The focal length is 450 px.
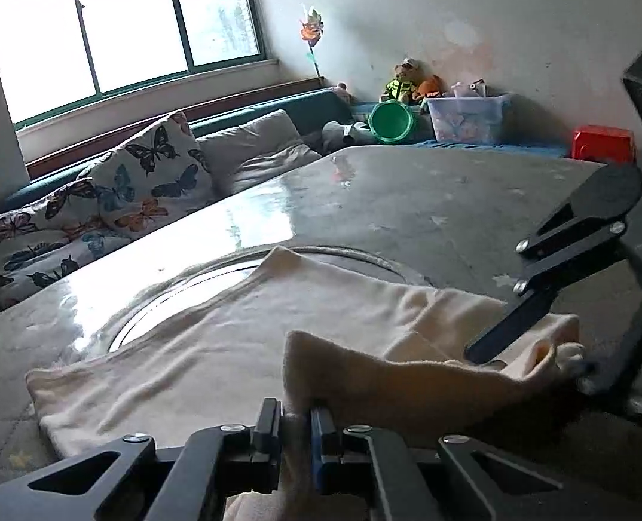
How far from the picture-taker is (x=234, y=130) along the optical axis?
2.133 m

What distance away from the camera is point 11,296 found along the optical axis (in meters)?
1.295

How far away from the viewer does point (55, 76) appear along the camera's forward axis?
219.6 centimetres

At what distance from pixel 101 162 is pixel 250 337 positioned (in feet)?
5.510

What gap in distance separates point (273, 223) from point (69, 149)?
188.0cm

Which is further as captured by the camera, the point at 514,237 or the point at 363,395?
the point at 514,237

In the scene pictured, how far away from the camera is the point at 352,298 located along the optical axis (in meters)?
0.363

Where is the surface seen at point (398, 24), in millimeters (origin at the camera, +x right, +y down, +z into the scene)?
(461, -1384, 2313)

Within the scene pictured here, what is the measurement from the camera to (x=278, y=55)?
3.092 meters

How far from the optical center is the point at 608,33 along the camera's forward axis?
1.523 m

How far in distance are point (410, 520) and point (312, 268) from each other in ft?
1.166

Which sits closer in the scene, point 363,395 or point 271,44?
point 363,395

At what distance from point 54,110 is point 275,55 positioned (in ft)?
5.393

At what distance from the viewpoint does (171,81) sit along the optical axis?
8.537ft

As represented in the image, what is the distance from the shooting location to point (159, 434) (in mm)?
244

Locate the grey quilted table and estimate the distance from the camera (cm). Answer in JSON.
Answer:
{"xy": [442, 203], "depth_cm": 53.9}

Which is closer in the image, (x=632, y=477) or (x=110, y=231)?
(x=632, y=477)

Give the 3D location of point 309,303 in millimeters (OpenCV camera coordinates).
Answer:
(-10, 35, 367)
